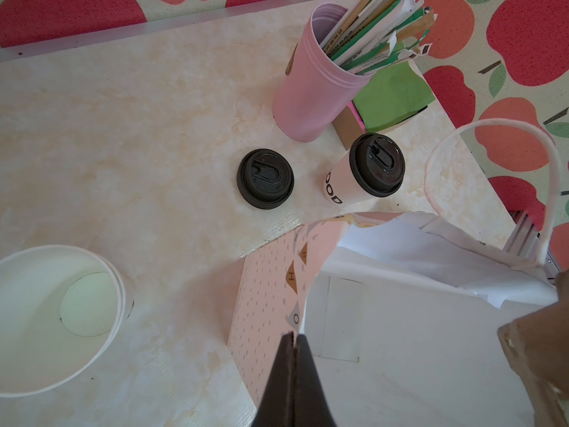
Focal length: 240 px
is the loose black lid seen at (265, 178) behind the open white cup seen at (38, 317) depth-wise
yes
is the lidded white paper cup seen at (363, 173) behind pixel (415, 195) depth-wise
no
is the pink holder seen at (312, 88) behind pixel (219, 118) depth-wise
no
